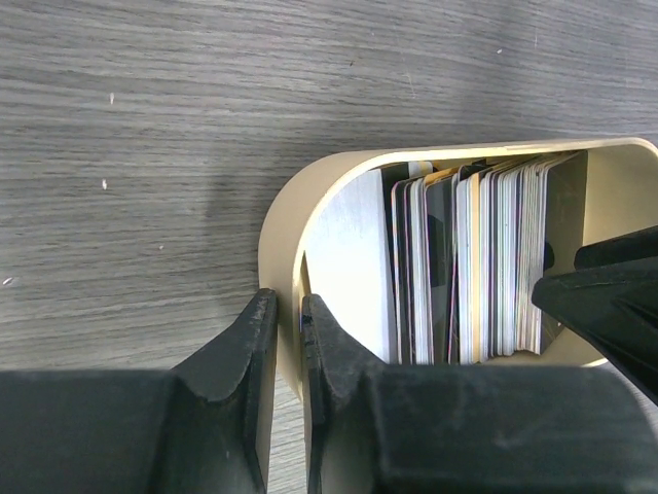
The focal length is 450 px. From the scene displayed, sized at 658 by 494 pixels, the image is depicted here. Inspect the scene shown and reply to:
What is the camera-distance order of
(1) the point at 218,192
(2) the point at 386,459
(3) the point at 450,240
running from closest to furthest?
(2) the point at 386,459, (1) the point at 218,192, (3) the point at 450,240

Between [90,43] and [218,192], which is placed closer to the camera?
[90,43]

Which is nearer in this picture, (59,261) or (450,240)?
(59,261)

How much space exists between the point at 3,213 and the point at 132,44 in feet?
0.216

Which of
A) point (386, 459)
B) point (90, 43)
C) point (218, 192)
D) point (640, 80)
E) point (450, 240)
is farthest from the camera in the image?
point (640, 80)

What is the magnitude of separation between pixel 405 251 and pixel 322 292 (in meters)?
0.037

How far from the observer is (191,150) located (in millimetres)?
150

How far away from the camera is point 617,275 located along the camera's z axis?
16.0 centimetres

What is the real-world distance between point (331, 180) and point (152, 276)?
7.2 cm

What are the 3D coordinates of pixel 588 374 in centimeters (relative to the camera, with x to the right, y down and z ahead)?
(2.0, 1.0, 3.6)

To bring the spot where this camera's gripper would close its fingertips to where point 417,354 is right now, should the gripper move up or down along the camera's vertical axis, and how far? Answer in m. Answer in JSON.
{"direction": "down", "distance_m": 0.026}

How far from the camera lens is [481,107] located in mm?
206

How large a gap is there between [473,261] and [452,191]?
0.105ft

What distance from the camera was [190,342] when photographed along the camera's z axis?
0.538 feet

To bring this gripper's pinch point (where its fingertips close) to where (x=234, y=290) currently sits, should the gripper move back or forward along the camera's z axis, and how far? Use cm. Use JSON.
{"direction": "forward", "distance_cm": 1.9}

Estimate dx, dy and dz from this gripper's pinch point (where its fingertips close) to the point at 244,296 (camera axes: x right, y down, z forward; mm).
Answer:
(-19, 1, 22)

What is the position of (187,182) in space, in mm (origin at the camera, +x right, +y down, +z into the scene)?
(-49, -22, 152)

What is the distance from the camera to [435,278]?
18.3 centimetres

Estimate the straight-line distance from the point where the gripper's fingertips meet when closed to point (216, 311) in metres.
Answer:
0.034

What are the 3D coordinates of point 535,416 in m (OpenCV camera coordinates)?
(0.015, 0.012, 0.033)

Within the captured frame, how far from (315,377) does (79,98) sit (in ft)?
0.375

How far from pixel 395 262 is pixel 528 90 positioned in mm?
112

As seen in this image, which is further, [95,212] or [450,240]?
[450,240]

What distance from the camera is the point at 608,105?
245 mm

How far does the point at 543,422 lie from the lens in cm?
3.3

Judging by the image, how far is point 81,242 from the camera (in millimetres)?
140

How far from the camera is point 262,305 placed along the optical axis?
0.127 meters
